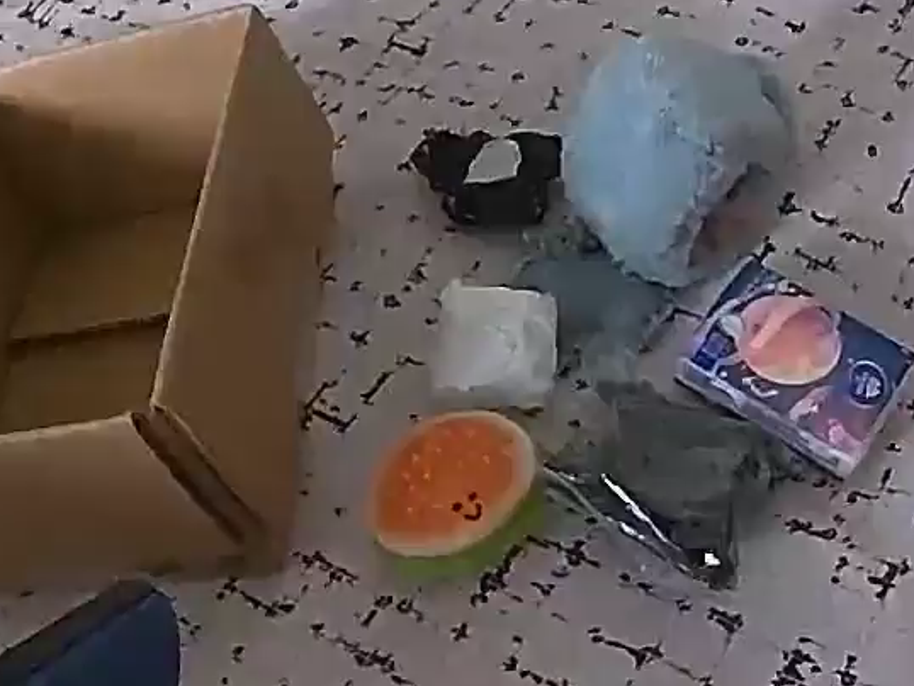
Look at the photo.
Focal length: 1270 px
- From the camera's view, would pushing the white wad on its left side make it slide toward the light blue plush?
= yes
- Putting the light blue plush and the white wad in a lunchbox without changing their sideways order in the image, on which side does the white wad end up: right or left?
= left
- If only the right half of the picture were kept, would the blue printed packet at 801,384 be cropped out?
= no
